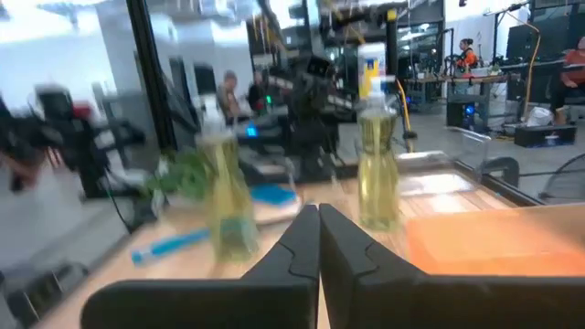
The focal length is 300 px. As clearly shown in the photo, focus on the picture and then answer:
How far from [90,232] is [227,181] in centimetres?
39.1

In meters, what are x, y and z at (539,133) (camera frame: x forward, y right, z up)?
(3.507, 2.986, 0.388)

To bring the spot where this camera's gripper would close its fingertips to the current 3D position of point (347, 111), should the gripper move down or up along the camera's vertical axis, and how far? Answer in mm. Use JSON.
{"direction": "up", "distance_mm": 126}

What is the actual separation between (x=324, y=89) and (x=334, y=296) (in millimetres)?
527

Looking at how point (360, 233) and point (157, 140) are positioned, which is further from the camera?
point (157, 140)

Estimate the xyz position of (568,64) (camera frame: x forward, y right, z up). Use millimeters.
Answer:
(3666, 3466, 1270)

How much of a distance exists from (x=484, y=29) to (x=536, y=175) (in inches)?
126.41

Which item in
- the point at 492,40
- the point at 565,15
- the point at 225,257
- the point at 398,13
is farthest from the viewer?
the point at 492,40

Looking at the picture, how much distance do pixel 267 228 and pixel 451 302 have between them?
1.722ft

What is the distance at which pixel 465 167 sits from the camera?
2.297ft

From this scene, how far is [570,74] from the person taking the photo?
3.695 metres

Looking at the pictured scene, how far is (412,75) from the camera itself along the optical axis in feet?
18.402

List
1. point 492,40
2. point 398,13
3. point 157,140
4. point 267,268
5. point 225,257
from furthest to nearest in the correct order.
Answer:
point 492,40, point 398,13, point 157,140, point 225,257, point 267,268

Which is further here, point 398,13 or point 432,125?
point 432,125

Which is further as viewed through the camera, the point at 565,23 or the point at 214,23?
the point at 214,23

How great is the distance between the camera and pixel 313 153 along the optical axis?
75.9 centimetres

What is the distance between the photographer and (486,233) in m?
0.388

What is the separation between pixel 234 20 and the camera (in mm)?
5274

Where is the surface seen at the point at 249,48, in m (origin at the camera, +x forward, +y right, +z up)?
(5.310, -0.720, 2.109)

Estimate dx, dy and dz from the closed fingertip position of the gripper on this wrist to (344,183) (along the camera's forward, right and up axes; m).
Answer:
(0.623, 0.123, -0.023)

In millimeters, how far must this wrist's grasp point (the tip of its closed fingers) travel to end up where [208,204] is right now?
366

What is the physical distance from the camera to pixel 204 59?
5.508 m

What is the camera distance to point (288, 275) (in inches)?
2.30

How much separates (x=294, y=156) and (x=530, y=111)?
430.8 cm

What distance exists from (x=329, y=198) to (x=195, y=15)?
578.7 centimetres

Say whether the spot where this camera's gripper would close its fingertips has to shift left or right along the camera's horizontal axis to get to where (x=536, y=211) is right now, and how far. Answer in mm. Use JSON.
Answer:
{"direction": "right", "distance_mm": 309}

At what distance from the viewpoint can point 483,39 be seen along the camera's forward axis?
485.2 centimetres
